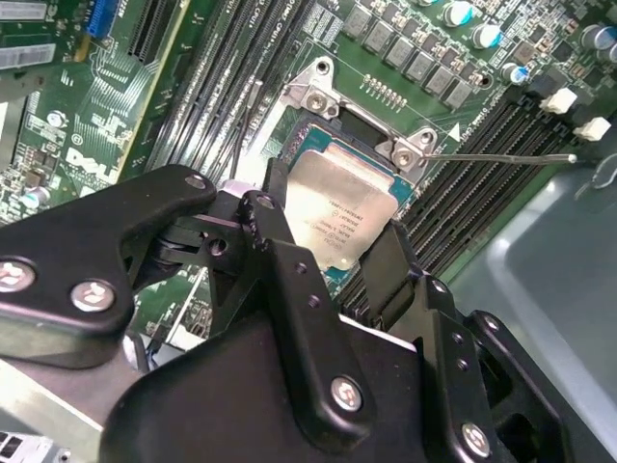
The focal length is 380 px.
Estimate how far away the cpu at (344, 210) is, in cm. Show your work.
Physical span ≈ 4.3 cm
Edge pixels: (290, 167), (377, 236)
Span in the image = √((377 − 290)² + (236 − 167)²) = 111 px
Distance = focal length × physical span / span in the image = 380 × 4.3 / 111 = 14.7 cm
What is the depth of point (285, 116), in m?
0.172
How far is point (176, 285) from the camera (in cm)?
22.1
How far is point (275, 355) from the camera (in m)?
0.070
